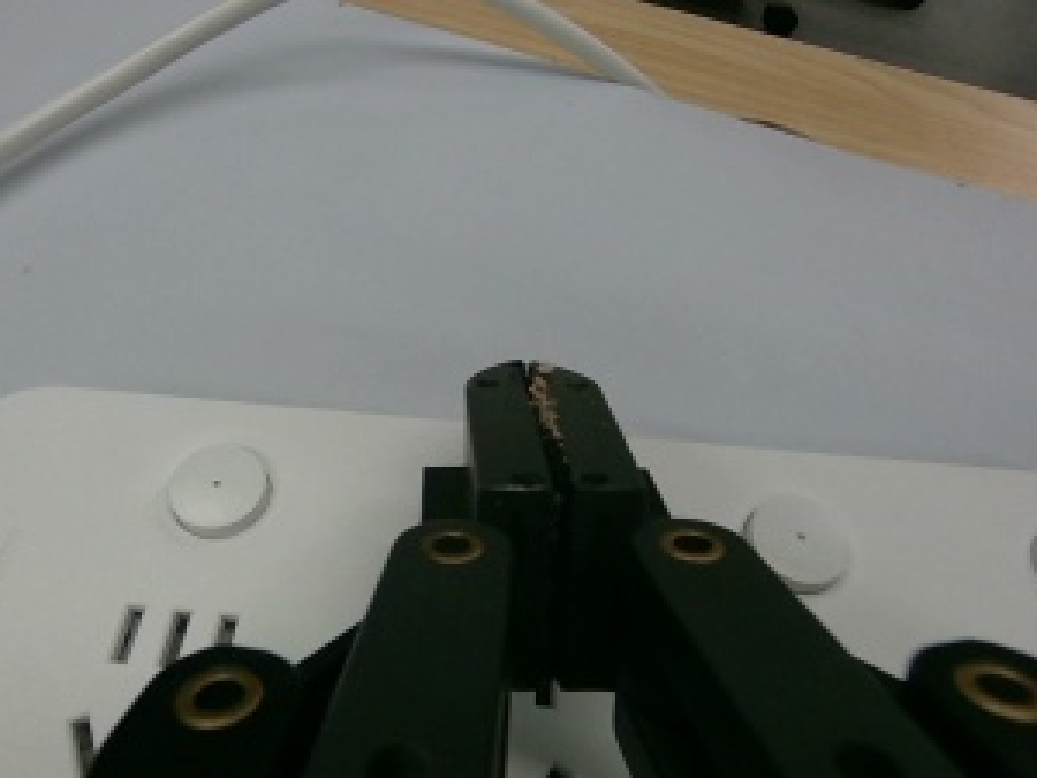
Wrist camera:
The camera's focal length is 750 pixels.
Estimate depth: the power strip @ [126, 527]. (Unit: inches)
4.3in
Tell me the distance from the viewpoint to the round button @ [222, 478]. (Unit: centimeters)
11.1cm
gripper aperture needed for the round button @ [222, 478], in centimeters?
1.5cm
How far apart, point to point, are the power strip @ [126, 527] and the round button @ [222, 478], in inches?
0.6in
